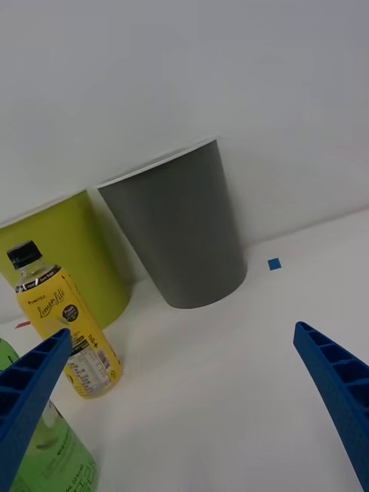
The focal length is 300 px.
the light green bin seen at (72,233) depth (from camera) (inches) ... 19
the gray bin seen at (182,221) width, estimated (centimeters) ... 16
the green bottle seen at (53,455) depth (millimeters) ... 237
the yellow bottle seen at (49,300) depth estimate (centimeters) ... 33
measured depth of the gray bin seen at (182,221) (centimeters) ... 42
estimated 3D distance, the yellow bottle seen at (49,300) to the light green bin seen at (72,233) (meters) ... 0.17
